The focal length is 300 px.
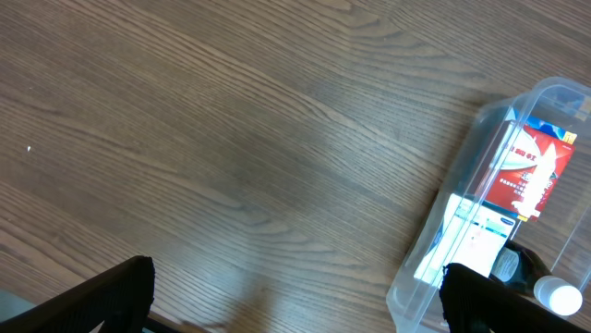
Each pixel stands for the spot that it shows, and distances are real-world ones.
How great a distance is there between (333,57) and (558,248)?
38.4 centimetres

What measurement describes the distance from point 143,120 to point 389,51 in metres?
0.323

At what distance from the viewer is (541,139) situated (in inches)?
12.21

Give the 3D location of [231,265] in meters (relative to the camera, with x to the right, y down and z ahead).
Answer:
(-0.088, 0.132, 0.402)

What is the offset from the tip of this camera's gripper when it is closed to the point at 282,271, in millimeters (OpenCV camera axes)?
(-19, 105, 306)

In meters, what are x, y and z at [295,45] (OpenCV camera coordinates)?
(-0.001, -0.151, 0.371)

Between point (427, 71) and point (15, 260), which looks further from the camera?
point (15, 260)

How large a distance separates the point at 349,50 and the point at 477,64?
16.0 centimetres

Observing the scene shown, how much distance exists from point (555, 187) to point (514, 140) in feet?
0.479

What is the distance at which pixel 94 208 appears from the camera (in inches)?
15.69

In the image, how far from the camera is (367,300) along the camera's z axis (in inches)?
15.85

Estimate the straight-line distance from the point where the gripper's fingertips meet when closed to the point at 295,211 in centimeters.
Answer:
29.8

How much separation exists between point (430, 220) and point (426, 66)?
19.2 centimetres

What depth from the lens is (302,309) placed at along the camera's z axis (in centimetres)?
40.6

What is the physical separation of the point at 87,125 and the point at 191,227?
0.622ft

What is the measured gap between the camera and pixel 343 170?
1.264ft

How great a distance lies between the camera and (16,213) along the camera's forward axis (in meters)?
0.402

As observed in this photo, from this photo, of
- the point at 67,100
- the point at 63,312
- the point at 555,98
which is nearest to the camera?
the point at 63,312

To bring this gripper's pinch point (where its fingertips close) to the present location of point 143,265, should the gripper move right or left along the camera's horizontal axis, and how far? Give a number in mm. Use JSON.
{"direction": "left", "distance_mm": 45}

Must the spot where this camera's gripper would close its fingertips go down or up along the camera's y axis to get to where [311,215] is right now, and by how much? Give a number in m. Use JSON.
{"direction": "down", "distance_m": 0.029}

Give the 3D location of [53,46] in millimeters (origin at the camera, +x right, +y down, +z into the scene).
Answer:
(-311, -154, 378)

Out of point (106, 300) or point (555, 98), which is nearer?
point (106, 300)

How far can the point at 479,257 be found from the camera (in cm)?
34.5

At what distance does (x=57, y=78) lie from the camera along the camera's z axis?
382 mm

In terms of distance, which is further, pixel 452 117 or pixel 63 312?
pixel 452 117

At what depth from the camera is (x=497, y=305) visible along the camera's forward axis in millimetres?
70

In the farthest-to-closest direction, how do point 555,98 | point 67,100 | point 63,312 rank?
1. point 67,100
2. point 555,98
3. point 63,312
